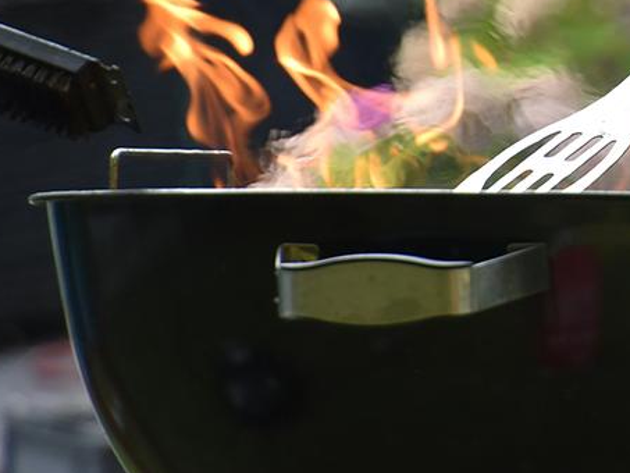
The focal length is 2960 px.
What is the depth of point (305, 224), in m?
1.623
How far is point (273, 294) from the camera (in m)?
1.631
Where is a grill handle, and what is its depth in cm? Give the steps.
Location: (401, 284)
Endpoints: (278, 290), (545, 278)
Size in the image = √((545 - 278)² + (290 - 278)²) = 267 px
Actual size ≈ 14.3 cm
Depth = focal length × actual size / size in the image = 2960 × 14.3 / 267 = 158.5 cm
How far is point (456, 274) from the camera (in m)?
1.580
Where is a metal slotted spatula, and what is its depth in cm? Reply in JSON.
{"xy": [626, 103], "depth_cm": 180.1}
